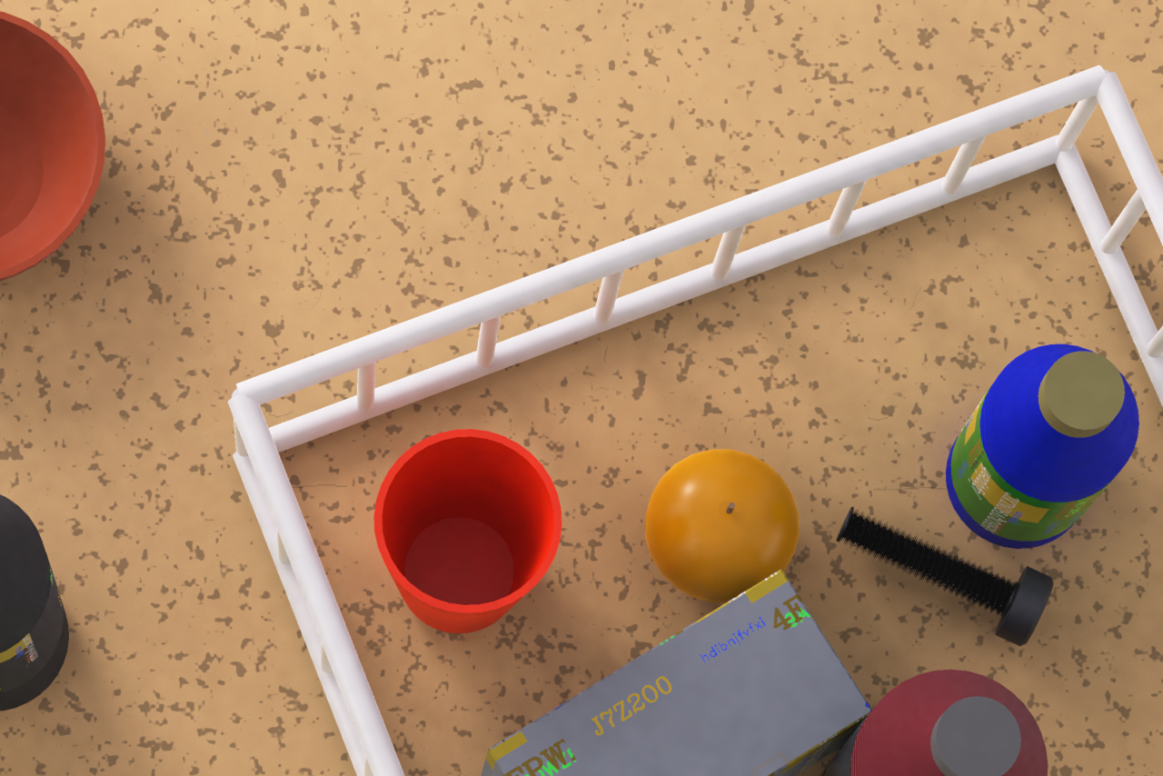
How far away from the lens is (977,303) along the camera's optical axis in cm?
164.6

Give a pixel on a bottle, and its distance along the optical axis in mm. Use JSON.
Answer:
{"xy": [1041, 445], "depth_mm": 1508}

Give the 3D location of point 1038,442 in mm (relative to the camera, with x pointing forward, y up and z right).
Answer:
(1508, -21, 172)

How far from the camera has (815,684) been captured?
1.528m

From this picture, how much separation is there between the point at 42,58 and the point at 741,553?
34.6 cm

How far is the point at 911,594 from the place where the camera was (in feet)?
5.296

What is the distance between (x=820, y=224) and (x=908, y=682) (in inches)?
9.68

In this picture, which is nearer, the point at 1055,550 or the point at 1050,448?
the point at 1050,448

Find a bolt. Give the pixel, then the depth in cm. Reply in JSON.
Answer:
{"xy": [961, 576], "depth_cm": 159.7}

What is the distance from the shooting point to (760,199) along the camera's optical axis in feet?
5.064

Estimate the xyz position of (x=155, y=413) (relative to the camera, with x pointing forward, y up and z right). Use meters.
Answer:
(1.613, -0.010, -0.171)

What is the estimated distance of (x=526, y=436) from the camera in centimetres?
162.0

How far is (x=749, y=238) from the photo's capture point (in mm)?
1646

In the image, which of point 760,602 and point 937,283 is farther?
point 937,283

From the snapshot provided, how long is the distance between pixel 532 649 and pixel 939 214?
0.248m

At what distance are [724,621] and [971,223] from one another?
225mm

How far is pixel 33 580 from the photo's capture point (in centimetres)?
144.5

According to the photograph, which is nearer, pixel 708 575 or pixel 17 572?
pixel 17 572

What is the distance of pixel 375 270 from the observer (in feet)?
5.357
